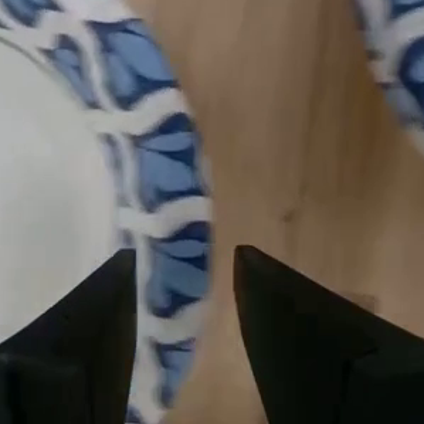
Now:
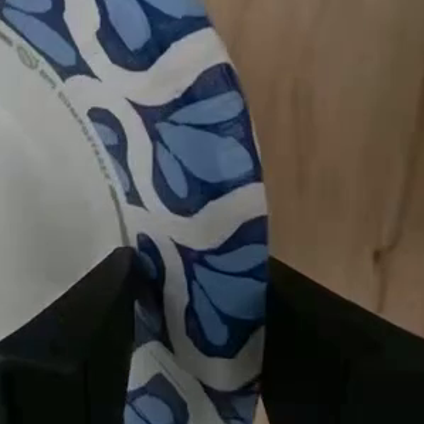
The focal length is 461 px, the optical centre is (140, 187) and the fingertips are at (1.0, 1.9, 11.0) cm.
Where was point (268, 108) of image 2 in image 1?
[204, 108]
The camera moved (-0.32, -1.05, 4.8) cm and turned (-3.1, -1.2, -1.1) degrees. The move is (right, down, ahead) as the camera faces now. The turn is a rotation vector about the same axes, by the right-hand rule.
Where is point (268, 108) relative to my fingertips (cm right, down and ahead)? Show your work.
Match in image 1: (204, 108)
Lens distortion: small
Without the rotation = (204, 108) rotated by (3.1, 1.2, 1.1) degrees = (216, 83)
Parallax in x = 216 - 268 = -52 px
Pixels from centre = 216 - 140 = 76 px
Depth = (focal length × move right - pixels from centre × move ahead) / parallax = (461 × (-0.32) - 76 × 4.8) / (-52) = (-147.52 - 364.8) / (-52) = -512.32 / (-52) = 9.9 cm
Right of the camera = (x - centre x) × depth / focal length = (268 - 140) × 9.9 / 461 = 2.7 cm
Down from the camera = (y - centre y) × depth / focal length = (108 - 187) × 9.9 / 461 = -1.7 cm
Offset = (right, down, depth) - fingertips = (2.7, -1.7, 9.9) - (1.0, 1.9, 11.0) = (1.7, -3.6, -1.1) cm
Between the fingers? no
